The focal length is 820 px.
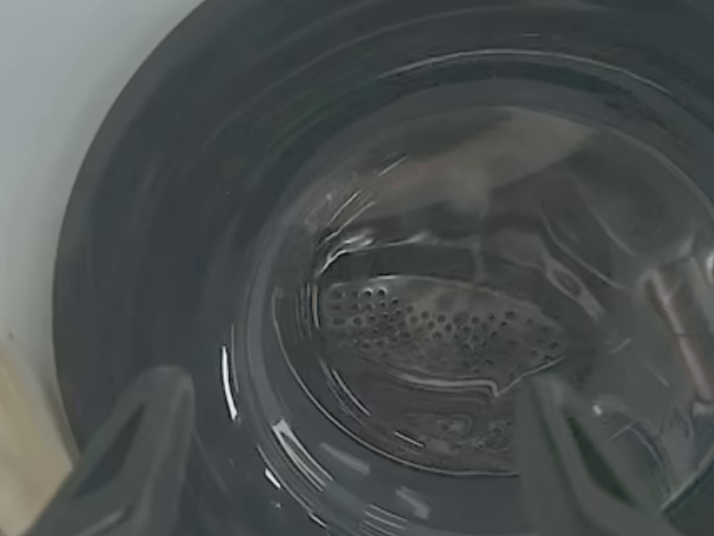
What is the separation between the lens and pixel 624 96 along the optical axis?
413 millimetres

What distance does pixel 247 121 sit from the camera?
0.425 m

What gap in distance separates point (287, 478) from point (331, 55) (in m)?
0.272

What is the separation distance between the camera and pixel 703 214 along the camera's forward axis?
1.443 feet

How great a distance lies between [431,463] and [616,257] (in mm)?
187

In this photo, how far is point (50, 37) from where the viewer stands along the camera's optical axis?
0.434m

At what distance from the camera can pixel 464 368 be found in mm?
551

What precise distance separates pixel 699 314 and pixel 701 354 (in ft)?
0.086

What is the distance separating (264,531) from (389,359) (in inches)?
5.36

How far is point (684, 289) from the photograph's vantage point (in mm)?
473

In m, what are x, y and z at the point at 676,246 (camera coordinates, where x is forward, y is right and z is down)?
(0.463, 0.178, -0.012)

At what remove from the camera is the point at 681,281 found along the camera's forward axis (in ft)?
1.550

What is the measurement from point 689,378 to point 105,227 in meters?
0.345

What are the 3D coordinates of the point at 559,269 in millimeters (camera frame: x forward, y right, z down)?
(510, 123, 2)

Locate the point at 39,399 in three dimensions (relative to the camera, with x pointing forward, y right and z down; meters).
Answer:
(0.510, -0.196, 0.082)

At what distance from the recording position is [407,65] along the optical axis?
0.419 metres

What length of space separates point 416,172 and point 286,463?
206 millimetres

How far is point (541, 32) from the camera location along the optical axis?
40.2cm
